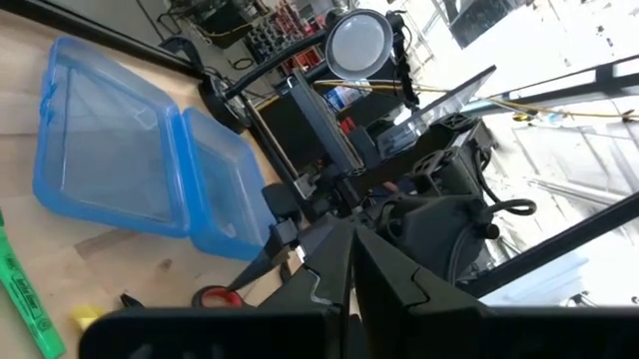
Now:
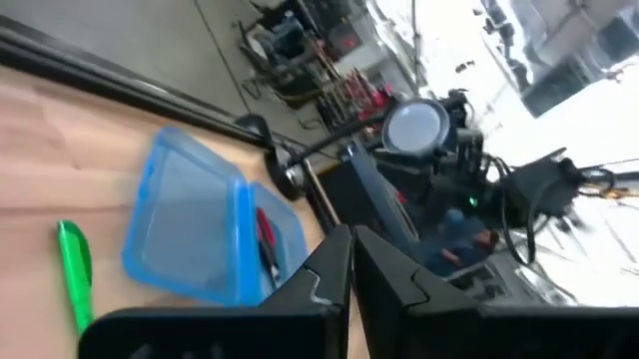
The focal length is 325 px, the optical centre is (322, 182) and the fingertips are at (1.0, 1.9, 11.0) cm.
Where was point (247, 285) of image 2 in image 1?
[197, 219]
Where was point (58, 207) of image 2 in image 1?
out of view
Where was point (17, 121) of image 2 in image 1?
out of view
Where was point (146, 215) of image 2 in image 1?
[56, 144]
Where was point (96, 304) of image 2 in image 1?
[13, 245]
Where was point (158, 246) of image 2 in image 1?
[81, 179]
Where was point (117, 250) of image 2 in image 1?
[27, 182]
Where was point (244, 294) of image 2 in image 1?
[194, 227]
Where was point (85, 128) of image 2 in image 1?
out of view
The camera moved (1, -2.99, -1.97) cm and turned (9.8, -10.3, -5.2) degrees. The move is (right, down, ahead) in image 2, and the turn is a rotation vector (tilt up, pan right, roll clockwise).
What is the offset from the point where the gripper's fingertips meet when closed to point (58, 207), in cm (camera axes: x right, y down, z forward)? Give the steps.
Match in image 1: out of view, so can't triangulate
Depth by eye ≈ 22.0 cm
Right of the camera ≈ -18.2 cm
Down from the camera ≈ 1.7 cm
Offset = (right, down, depth) - fingertips = (-18.2, 1.7, 22.0) - (1.0, 1.9, 11.0) = (-19.2, -0.2, 11.0) cm
Would closing now pinch that exact spot? no
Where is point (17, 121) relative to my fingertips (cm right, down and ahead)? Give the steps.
Match in image 1: out of view, so can't triangulate
Depth by eye ≈ 22.5 cm
Right of the camera ≈ -21.4 cm
Down from the camera ≈ -4.3 cm
Offset = (right, down, depth) - fingertips = (-21.4, -4.3, 22.5) - (1.0, 1.9, 11.0) = (-22.4, -6.2, 11.5) cm
Would closing now pinch that exact spot? no
